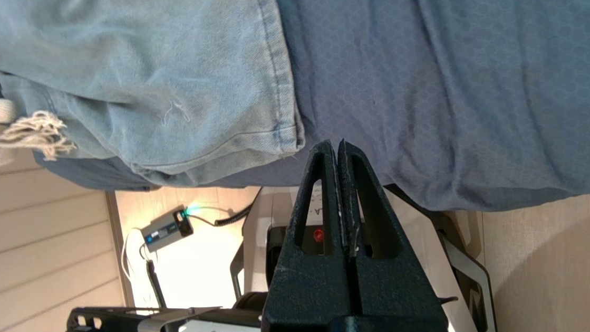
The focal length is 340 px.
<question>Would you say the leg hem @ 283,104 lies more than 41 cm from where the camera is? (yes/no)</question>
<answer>No</answer>
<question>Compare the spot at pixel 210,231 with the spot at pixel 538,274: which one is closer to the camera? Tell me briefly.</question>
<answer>Going with the spot at pixel 538,274.</answer>
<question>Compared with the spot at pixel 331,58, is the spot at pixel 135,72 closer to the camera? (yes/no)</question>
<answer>No</answer>
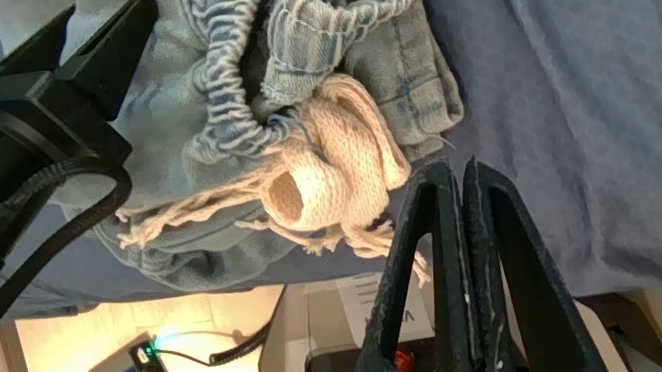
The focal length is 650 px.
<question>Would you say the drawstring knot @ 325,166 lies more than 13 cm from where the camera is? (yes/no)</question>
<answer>Yes</answer>
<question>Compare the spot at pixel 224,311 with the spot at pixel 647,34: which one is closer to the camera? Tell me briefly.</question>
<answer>Going with the spot at pixel 647,34.</answer>
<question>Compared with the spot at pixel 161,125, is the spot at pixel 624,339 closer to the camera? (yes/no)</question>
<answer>No</answer>
